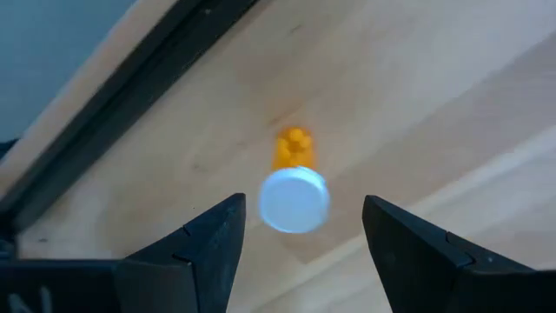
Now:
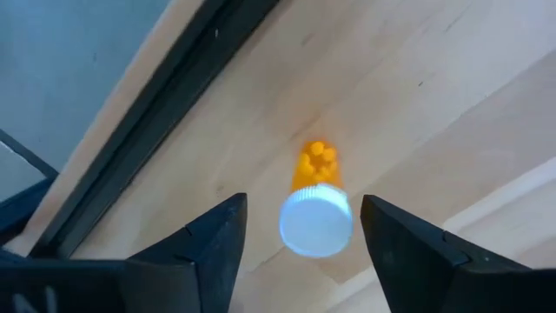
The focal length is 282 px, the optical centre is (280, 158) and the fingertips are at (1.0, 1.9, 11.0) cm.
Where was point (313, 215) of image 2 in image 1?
[293, 195]
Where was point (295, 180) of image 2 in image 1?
[274, 162]
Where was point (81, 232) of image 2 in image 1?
[40, 205]
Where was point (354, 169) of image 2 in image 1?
[329, 155]
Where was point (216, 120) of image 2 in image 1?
[194, 102]
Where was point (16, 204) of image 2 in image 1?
out of view
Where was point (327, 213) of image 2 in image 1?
[306, 194]
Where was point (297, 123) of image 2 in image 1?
[277, 111]
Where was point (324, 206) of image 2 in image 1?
[304, 187]
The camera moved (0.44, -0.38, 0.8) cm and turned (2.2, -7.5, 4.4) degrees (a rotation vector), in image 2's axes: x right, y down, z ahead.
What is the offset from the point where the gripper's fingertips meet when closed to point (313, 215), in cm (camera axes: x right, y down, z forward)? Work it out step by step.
In image 1: (293, 195)
Lens distortion: small, but the shift is too small to rely on once the turn is undone
Depth ≈ 9.9 cm
Right of the camera = (x - centre x) · depth / focal length = (313 - 280) · 9.9 / 282 = 1.2 cm
Down from the camera = (y - centre y) · depth / focal length = (215 - 158) · 9.9 / 282 = 2.0 cm
From the fingertips = (right, down, depth) - fingertips = (1.2, 2.0, 9.9) - (1.0, 1.9, 11.0) = (0.2, 0.1, -1.1) cm
Would closing now pinch that exact spot? yes
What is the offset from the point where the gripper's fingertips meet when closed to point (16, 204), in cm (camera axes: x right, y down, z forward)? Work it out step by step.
In image 1: out of view, so can't triangulate
Depth ≈ 21.3 cm
Right of the camera ≈ -20.2 cm
Down from the camera ≈ 3.5 cm
From the fingertips = (right, down, depth) - fingertips = (-20.2, 3.5, 21.3) - (1.0, 1.9, 11.0) = (-21.2, 1.6, 10.3) cm
Would closing now pinch that exact spot? no
